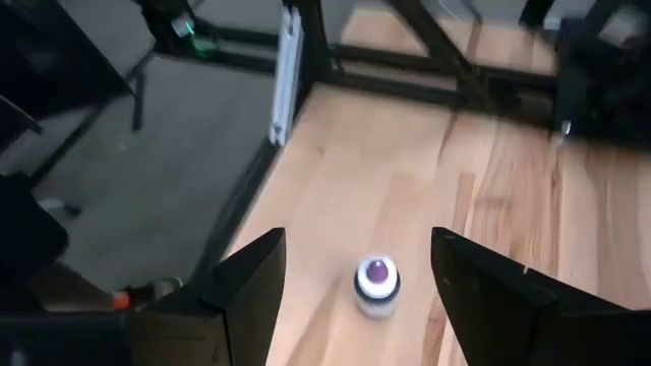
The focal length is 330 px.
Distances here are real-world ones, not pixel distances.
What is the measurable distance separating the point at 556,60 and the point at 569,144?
15.4 cm

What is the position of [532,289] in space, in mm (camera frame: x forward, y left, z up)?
(64, -40, -21)

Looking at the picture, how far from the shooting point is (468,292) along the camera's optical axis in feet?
0.27

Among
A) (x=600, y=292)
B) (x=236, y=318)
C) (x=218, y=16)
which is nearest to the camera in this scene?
(x=236, y=318)

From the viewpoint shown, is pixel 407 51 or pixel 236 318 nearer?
pixel 236 318

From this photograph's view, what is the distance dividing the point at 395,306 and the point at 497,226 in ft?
0.44

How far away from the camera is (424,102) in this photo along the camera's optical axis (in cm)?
42.9

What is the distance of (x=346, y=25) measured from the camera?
541mm

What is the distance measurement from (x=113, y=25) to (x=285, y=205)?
2.52m

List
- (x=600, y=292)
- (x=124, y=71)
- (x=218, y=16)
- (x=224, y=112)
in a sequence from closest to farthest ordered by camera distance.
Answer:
(x=600, y=292)
(x=218, y=16)
(x=224, y=112)
(x=124, y=71)

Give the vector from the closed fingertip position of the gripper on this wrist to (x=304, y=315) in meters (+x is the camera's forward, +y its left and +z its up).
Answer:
(0.203, 0.033, -0.106)

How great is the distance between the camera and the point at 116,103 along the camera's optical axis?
5.815 feet

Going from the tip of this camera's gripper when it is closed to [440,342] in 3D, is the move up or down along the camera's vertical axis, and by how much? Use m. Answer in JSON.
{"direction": "down", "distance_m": 0.121}

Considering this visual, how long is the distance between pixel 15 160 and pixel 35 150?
0.10 m

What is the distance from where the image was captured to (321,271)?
0.33 metres

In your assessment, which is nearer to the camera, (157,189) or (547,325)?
(547,325)

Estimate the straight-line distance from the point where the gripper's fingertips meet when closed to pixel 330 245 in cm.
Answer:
24.0

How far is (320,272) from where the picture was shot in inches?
13.04

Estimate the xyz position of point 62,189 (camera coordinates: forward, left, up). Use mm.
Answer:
(1510, 1231, -25)

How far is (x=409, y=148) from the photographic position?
0.40 meters

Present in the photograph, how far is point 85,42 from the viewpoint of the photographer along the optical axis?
1638mm

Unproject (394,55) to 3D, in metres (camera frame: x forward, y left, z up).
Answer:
(0.486, -0.098, 0.191)

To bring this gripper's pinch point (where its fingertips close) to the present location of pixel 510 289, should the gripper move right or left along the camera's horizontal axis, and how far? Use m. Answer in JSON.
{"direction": "right", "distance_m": 0.026}

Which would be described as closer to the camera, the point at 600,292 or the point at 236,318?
the point at 236,318

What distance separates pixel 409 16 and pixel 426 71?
4.23 inches

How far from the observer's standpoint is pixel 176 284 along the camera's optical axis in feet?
3.94

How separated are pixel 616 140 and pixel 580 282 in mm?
173
